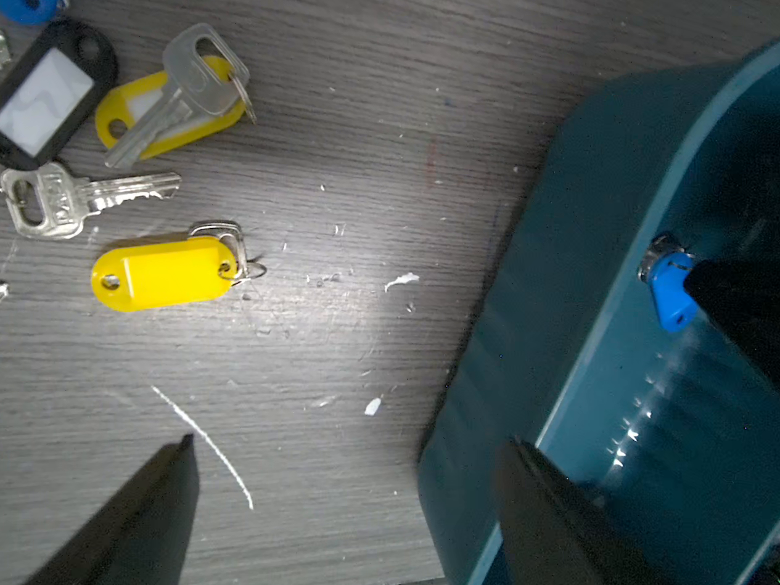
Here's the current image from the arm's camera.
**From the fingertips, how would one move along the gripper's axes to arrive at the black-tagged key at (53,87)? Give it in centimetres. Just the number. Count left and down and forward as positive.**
+8.5, -6.9, +6.8

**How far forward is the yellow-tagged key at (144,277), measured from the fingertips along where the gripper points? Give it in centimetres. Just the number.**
6.2

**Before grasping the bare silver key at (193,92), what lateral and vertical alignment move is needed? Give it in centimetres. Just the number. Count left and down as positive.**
+4.6, -6.7

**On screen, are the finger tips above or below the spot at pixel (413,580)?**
above

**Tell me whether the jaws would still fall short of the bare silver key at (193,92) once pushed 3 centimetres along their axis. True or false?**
true

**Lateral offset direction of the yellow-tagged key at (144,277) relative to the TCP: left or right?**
left

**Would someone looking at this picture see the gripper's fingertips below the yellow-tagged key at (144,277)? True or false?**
true

